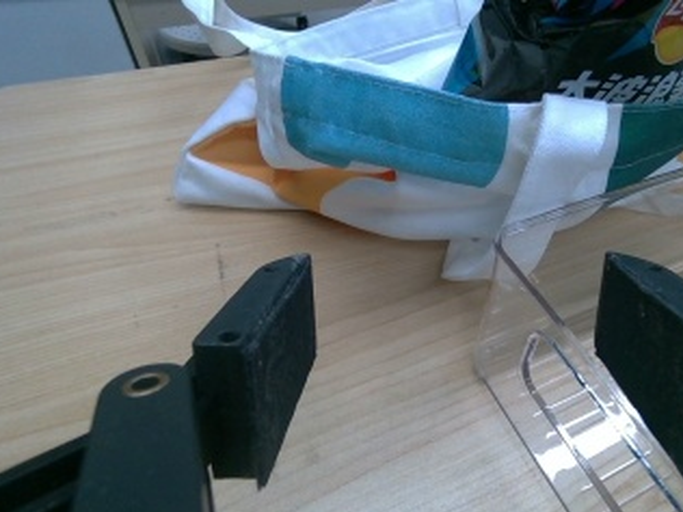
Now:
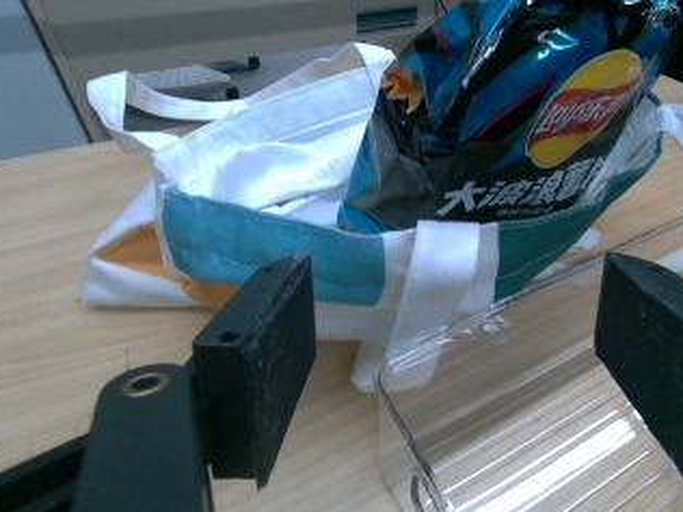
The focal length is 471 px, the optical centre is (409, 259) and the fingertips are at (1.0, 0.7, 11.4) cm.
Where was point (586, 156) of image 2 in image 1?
out of view
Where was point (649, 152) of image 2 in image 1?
out of view
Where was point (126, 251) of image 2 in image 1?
[218, 150]
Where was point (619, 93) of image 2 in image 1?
out of view
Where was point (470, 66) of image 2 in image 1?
out of view
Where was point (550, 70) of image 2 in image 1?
out of view
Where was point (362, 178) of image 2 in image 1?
[458, 83]
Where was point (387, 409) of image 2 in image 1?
[512, 270]
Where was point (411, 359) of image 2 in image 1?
[530, 233]
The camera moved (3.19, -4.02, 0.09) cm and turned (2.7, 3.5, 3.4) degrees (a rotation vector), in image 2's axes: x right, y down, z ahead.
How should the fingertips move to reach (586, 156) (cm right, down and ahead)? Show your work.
In image 1: out of view, so can't triangulate
Estimated depth ≈ 23.4 cm
Right of the camera = (x − centre x) × depth / focal length = (586 − 409) × 23.4 / 471 = 8.8 cm
Down from the camera = (y − centre y) × depth / focal length = (156 − 259) × 23.4 / 471 = -5.1 cm
Offset = (right, down, depth) − fingertips = (8.8, -5.1, 23.4) − (1.0, 0.7, 11.4) = (7.8, -5.8, 12.0) cm
Between the fingers? no
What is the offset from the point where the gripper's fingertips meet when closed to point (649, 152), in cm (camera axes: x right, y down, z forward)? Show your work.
In image 1: out of view, so can't triangulate
Estimated depth ≈ 24.3 cm
Right of the camera = (x − centre x) × depth / focal length = (649 − 409) × 24.3 / 471 = 12.4 cm
Down from the camera = (y − centre y) × depth / focal length = (152 − 259) × 24.3 / 471 = -5.5 cm
Offset = (right, down, depth) − fingertips = (12.4, -5.5, 24.3) − (1.0, 0.7, 11.4) = (11.4, -6.2, 12.9) cm
Between the fingers? no
